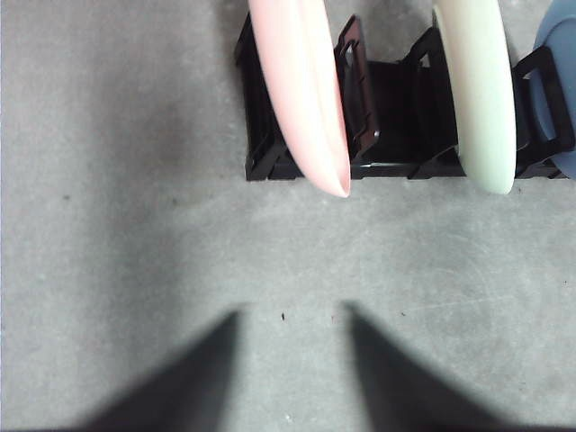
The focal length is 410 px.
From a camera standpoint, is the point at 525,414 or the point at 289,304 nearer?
the point at 289,304

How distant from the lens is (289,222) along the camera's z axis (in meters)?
0.345

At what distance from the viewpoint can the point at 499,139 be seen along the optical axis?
0.921 ft

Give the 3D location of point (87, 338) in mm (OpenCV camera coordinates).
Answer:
(-138, 82, 275)

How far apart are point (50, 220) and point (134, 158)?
0.073m

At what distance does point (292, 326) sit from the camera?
324 mm

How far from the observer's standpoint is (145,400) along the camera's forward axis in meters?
0.077

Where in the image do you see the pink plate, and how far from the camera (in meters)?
(301, 90), 0.228 meters

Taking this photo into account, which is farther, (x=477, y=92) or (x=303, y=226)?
(x=303, y=226)

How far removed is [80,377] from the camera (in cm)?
26.8

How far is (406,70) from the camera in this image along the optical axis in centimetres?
39.7

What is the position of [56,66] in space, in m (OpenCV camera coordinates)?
(-0.182, -0.115, 0.313)

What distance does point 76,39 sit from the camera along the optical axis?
1.059 feet

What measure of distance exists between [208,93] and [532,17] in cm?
44.8

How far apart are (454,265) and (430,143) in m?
0.118

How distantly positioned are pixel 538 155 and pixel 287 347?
0.315m

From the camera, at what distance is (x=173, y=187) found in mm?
320

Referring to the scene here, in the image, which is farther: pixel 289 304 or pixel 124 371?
pixel 289 304
